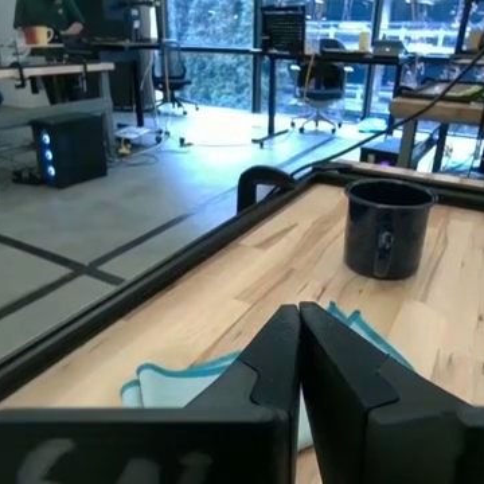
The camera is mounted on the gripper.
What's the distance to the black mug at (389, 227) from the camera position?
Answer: ~467 mm
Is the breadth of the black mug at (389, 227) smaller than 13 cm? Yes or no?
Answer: yes
